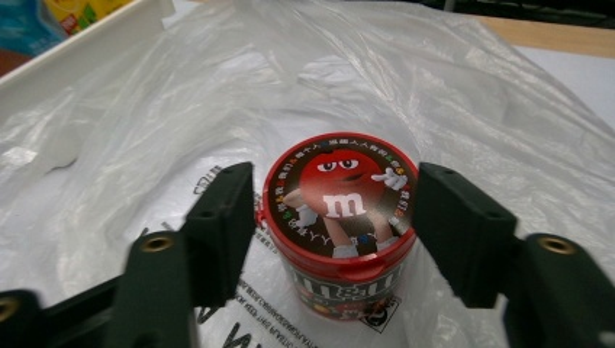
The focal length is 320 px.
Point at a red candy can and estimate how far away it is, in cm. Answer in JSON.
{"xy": [340, 183], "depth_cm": 12.5}
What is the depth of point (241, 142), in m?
0.251
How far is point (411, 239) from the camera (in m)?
0.114
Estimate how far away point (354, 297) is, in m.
0.133
